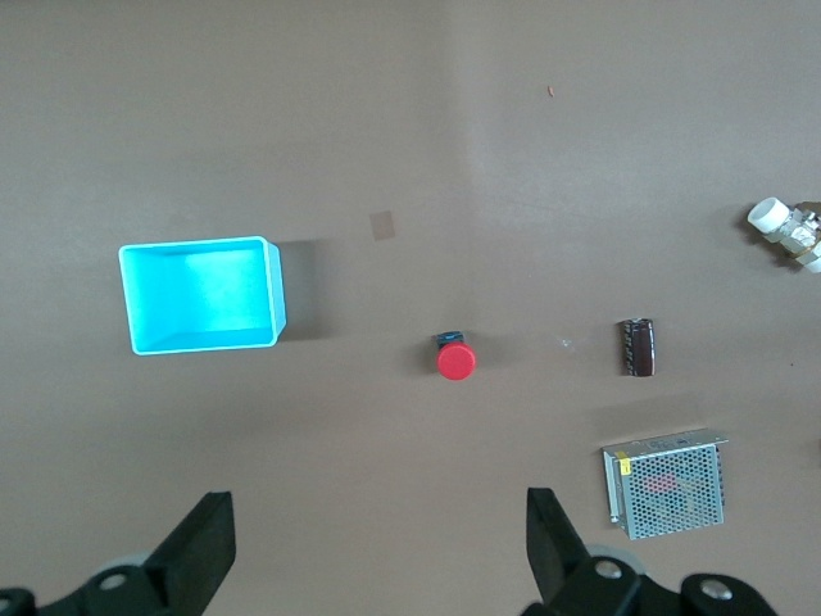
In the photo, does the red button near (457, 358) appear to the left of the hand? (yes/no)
no

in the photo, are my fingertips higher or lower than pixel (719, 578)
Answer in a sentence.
The fingertips are higher in the photo.

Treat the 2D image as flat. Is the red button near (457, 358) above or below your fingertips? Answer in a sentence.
In the 2D image, the red button near (457, 358) is above the fingertips.

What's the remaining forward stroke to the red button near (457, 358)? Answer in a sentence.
Moving straight along its axis, the tool tip reaches the level of the red button near (457, 358) after 33 cm.

